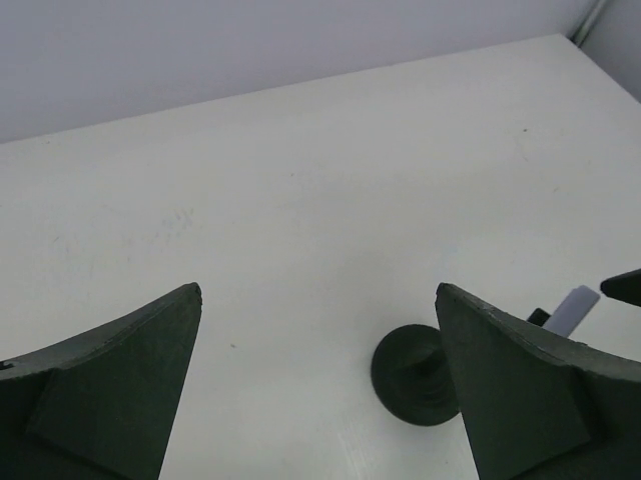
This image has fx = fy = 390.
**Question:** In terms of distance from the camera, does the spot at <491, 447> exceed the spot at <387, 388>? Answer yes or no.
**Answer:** No.

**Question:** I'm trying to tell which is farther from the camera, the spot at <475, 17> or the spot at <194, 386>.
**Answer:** The spot at <475, 17>.

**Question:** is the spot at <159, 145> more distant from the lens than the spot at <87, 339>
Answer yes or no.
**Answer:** Yes.

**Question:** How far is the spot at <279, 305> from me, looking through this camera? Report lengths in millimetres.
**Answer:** 487 mm.

